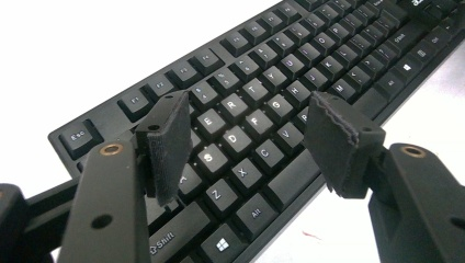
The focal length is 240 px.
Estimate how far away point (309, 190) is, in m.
0.141
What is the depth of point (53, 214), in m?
0.064
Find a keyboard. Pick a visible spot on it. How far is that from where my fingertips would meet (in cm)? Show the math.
Where the fingertips would meet: pixel (243, 121), depth ≈ 10.8 cm
Keyboard: pixel (358, 49), depth ≈ 18.6 cm
Ahead = object depth − fingertip depth = 18.6 − 10.8 = 7.8 cm
Right of the fingertips ≈ 9.4 cm
Down from the fingertips ≈ -6.0 cm
Distance = √(ahead² + right² + down²) = √(7.8² + 9.4² + (-6.0)²) = 13.6 cm
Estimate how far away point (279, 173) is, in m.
0.140
